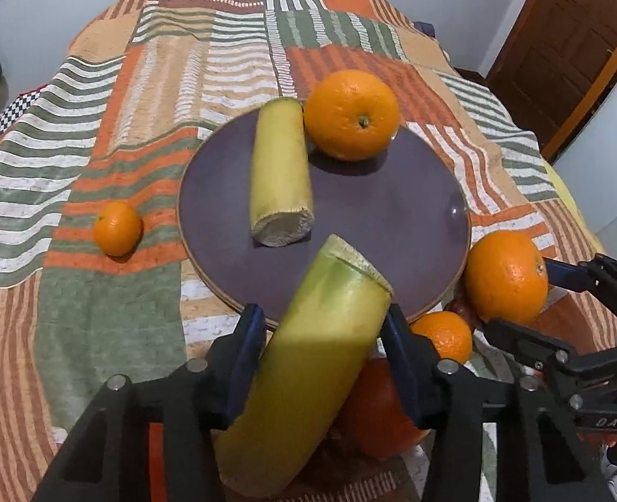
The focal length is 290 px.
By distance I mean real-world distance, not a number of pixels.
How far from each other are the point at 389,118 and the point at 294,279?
0.407 feet

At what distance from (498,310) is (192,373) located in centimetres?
15.0

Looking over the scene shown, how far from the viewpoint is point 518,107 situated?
4.568ft

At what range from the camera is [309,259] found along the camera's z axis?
0.537 ft

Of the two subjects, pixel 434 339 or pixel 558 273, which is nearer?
pixel 434 339

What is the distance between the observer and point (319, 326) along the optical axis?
96mm

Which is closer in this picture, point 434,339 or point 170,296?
point 434,339

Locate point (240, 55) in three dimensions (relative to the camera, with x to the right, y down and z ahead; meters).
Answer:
(-0.083, -0.224, 0.270)

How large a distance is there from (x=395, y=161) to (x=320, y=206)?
0.249 feet

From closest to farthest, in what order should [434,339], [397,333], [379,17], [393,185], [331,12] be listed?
[397,333] → [434,339] → [393,185] → [331,12] → [379,17]

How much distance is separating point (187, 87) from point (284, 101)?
10.3 cm

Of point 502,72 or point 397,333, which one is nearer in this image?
point 397,333

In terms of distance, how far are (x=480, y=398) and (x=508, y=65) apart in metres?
2.277

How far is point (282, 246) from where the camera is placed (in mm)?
166

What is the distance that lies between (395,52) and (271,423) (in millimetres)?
475

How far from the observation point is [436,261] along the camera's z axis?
0.162 metres

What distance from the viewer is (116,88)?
0.735 ft

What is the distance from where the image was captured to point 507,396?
0.060m

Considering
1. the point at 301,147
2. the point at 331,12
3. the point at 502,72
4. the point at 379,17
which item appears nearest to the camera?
the point at 301,147

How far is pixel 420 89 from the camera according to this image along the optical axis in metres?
0.278

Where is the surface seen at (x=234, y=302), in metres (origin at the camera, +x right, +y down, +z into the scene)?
(-0.036, 0.025, 0.134)

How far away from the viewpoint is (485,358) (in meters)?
0.139

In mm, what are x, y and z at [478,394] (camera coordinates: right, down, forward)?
(46, 40, 61)
